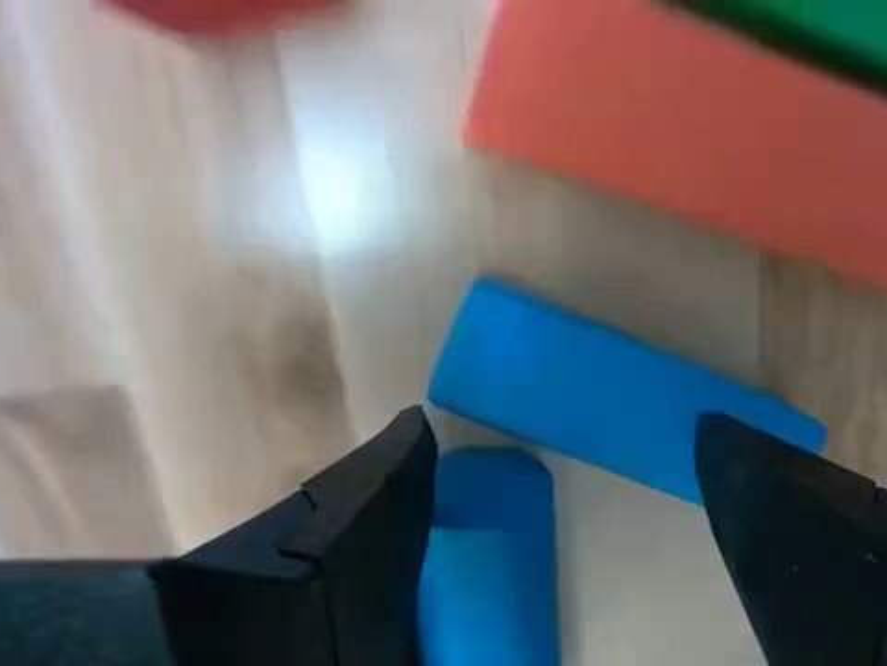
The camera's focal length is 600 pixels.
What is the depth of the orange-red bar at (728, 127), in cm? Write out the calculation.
Physical size ≈ 2.8 cm
Opposite edges: (697, 219), (756, 49)
Size in pixels = √((756 - 697)² + (219 - 49)²) = 180 px
Distance = focal length × physical size / size in pixels = 600 × 2.8 / 180 = 9.3 cm
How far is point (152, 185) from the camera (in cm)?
10.9
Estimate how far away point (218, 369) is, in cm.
11.9
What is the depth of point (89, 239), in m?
0.110
